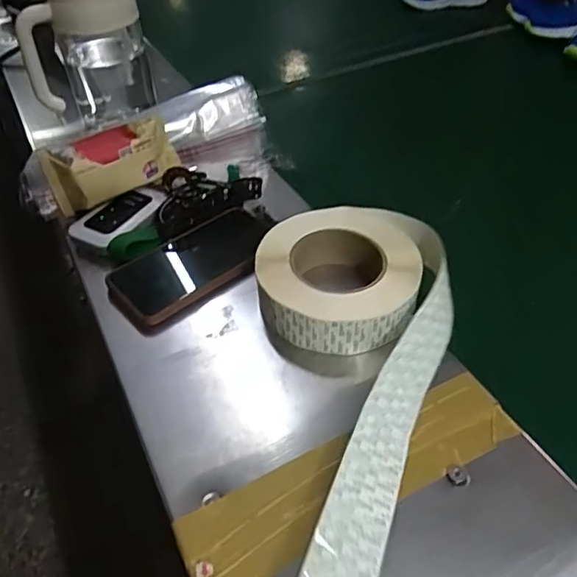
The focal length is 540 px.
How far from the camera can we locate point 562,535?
0.335 meters

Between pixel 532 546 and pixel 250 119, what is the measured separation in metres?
0.506

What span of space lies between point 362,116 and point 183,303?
1.827ft

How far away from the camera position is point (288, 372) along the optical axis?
0.435m

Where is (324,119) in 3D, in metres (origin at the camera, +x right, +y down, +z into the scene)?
(0.058, -0.275, 0.886)

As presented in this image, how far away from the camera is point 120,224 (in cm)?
53.8

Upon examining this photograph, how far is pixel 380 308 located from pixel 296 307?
0.211 feet

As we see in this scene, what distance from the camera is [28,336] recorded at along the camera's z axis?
4.956ft

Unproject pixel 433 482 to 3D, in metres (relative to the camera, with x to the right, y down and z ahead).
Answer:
(0.098, 0.130, 0.365)

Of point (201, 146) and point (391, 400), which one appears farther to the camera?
point (201, 146)

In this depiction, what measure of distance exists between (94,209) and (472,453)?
16.45 inches

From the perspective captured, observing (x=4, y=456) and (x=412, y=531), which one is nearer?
(x=412, y=531)

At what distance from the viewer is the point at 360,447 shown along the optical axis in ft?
1.179

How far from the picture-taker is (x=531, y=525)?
34.2 centimetres

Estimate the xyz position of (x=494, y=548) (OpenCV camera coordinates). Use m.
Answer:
(0.126, 0.159, 0.333)

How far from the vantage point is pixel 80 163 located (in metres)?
0.527

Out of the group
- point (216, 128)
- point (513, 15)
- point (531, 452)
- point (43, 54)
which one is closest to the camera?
point (531, 452)

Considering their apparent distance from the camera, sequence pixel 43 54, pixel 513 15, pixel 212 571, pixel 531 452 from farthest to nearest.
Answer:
pixel 513 15
pixel 43 54
pixel 531 452
pixel 212 571

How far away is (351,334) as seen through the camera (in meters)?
0.421

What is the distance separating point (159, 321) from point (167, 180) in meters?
0.166

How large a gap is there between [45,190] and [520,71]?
777 mm

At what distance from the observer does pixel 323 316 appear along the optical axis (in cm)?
41.4

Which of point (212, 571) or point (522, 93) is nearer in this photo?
point (212, 571)
